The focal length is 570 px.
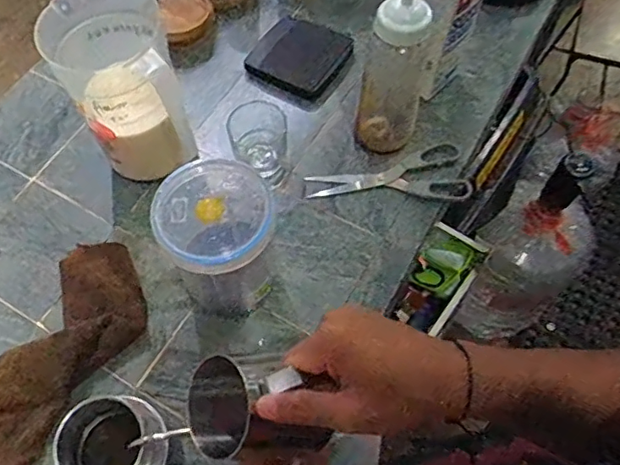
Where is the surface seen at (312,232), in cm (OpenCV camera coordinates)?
(0.3, -0.1, 70.5)

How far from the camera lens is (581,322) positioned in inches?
66.32

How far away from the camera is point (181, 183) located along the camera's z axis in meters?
0.545

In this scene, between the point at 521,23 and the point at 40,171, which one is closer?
the point at 40,171

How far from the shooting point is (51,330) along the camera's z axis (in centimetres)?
63.5

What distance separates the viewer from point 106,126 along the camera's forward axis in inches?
24.27

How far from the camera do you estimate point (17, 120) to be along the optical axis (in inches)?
31.25

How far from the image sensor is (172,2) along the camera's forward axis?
0.847 meters

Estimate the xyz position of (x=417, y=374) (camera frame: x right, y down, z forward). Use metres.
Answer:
(0.067, 0.090, 0.363)

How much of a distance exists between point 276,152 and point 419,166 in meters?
0.188

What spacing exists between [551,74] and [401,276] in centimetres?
178.0

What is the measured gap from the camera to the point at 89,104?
0.590m

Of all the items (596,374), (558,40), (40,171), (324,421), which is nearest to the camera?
(324,421)

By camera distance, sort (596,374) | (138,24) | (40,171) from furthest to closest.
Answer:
(40,171) > (138,24) > (596,374)

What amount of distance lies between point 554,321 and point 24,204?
4.748 ft

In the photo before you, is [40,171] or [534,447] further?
[40,171]

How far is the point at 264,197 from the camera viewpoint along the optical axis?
54.5 cm

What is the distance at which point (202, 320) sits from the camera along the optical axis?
0.649m

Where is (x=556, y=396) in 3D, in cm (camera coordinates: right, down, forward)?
(17.7, 11.8, 42.4)

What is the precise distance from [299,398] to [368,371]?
0.047 m

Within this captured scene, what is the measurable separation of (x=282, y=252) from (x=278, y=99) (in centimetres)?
25.8

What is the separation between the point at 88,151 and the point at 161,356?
1.083ft

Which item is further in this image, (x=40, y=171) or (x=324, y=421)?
(x=40, y=171)
